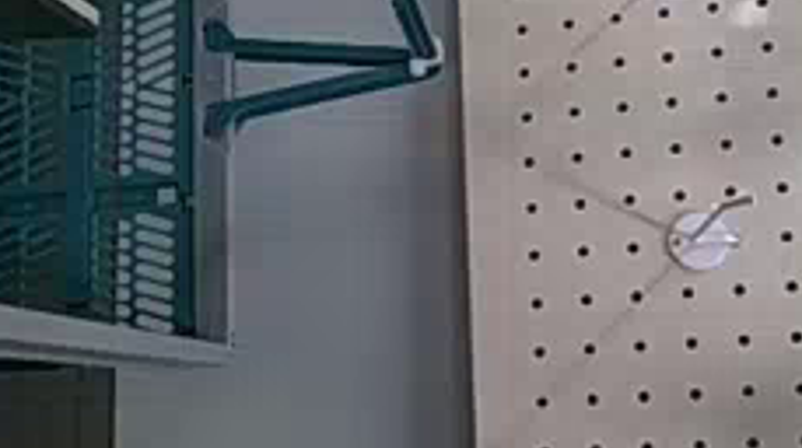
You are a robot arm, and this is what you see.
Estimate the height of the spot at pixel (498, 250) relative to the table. 0.033 m
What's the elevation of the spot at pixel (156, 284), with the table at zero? 0.120 m
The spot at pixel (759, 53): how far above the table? 0.030 m
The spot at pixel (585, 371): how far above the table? 0.031 m
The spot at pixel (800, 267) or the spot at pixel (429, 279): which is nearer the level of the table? the spot at pixel (429, 279)
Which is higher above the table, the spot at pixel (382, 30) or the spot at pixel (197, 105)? the spot at pixel (197, 105)
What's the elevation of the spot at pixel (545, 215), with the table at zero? 0.032 m
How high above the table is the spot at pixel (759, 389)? 0.029 m
